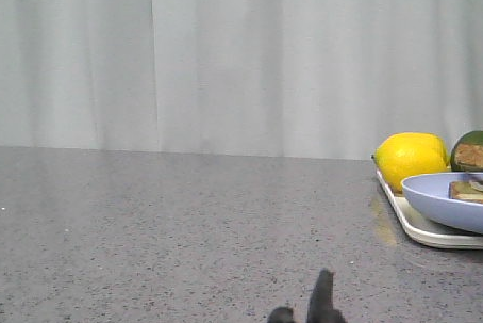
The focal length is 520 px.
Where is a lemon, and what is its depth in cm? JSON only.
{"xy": [406, 155], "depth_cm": 58.9}
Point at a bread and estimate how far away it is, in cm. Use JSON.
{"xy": [470, 157], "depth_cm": 47.1}
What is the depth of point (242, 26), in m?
0.71
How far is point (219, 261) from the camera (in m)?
0.41
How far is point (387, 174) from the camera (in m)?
0.60
